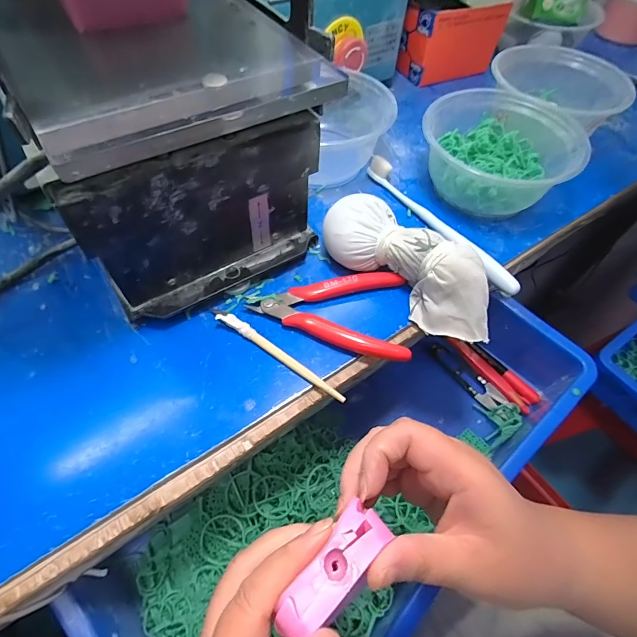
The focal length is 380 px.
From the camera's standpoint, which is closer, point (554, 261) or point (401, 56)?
point (401, 56)

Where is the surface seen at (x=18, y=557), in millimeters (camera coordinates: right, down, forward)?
(-158, 126, 198)

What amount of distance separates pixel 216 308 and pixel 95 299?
0.092 metres

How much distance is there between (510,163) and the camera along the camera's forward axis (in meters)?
0.344

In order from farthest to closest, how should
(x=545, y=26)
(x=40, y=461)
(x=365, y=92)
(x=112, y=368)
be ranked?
(x=545, y=26) → (x=365, y=92) → (x=112, y=368) → (x=40, y=461)

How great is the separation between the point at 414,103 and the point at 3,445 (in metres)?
0.515

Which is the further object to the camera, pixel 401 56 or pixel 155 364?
pixel 401 56

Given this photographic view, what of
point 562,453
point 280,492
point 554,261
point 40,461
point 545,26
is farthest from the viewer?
point 562,453

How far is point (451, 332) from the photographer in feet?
0.919

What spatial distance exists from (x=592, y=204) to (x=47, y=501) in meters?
0.499

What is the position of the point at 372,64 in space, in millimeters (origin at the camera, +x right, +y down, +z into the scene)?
(62, -287, 425)

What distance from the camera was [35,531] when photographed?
203 mm

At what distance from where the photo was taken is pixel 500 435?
1.188 ft

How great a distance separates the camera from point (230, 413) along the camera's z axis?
24.4cm

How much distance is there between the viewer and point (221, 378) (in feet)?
0.844

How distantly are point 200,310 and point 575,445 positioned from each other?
1014 millimetres

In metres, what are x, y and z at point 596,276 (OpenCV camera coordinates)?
(0.600, -0.091, 0.814)

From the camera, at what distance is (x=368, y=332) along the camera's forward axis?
0.927 feet

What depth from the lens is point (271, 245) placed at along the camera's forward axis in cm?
30.3

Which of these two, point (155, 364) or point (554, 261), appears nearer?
point (155, 364)

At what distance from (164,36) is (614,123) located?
504mm

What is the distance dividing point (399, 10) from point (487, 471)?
451 mm

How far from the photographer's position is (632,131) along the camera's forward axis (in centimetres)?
44.4
